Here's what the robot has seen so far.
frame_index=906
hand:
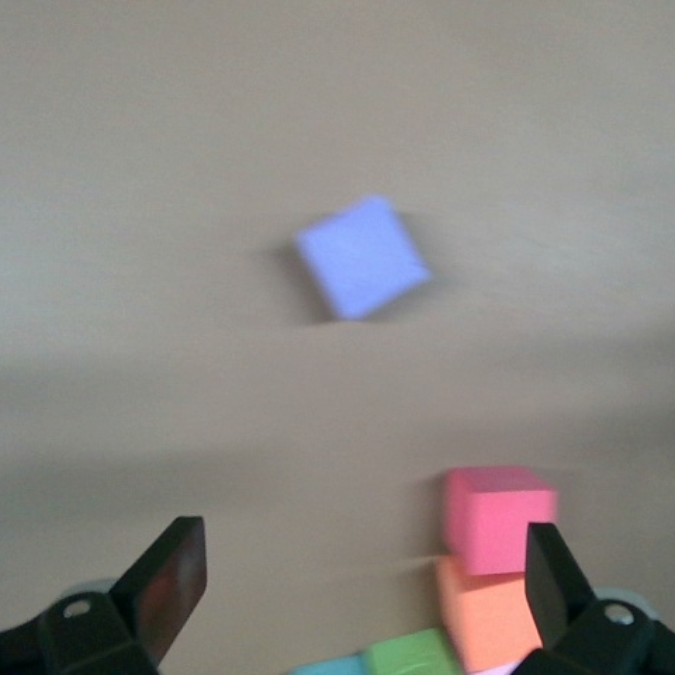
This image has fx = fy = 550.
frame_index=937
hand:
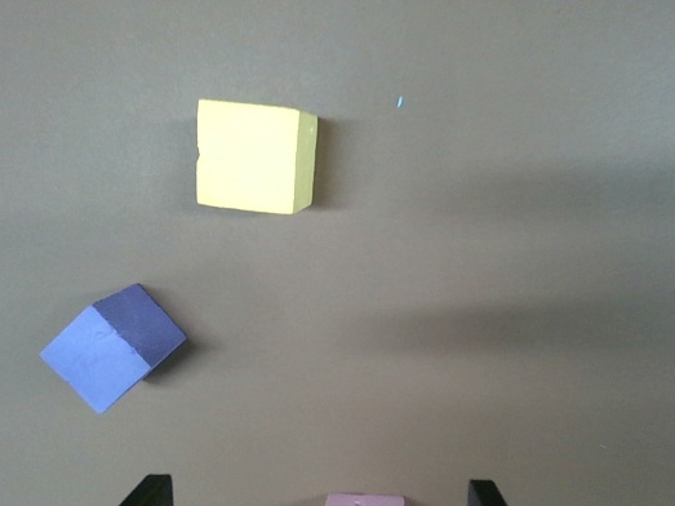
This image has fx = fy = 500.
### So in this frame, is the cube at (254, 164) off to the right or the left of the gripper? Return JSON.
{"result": "left"}

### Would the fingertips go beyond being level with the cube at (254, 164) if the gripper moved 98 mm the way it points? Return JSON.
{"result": false}

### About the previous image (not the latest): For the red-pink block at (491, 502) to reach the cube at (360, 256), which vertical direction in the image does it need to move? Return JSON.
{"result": "up"}

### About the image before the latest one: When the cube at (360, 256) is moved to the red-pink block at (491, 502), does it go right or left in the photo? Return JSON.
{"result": "right"}

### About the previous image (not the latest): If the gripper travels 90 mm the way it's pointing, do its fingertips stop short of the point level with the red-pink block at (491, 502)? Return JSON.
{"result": true}

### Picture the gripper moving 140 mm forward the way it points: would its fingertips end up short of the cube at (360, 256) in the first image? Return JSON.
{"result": true}

